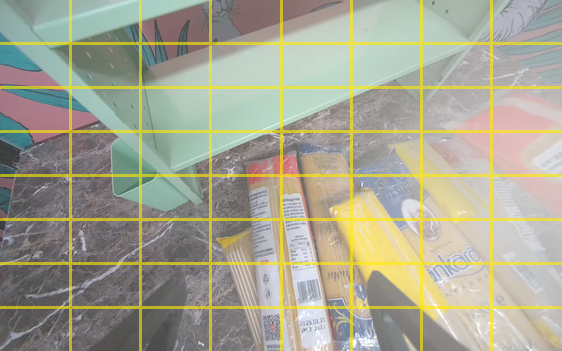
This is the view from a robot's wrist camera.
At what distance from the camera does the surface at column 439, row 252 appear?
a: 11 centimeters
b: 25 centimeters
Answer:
b
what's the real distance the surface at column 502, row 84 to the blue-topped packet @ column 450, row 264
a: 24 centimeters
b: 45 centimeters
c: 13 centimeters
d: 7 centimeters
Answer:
b
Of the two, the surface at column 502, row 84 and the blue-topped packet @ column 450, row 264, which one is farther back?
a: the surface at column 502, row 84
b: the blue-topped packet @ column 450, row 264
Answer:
a
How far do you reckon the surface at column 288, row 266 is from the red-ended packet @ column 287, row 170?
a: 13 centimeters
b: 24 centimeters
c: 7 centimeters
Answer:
a
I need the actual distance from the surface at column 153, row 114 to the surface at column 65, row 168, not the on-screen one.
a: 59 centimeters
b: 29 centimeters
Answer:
b
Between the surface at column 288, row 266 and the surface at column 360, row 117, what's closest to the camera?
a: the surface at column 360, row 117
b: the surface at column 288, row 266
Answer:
b
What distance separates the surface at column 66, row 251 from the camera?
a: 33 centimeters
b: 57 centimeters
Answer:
a
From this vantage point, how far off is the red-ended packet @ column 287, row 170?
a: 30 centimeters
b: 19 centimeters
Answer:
a
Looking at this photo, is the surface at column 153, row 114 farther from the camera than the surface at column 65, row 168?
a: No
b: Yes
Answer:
a
